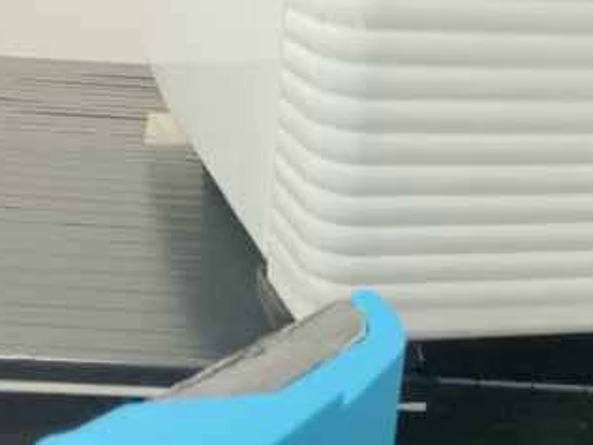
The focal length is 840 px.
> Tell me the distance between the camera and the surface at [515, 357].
Around 0.295 m.
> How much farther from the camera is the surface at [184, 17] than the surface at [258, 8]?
Around 0.147 m.
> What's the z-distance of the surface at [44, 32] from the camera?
Around 0.927 m.
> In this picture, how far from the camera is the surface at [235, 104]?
Around 0.274 m.
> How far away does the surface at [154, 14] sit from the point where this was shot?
Around 0.507 m.
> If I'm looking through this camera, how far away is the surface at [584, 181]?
Around 0.202 m.
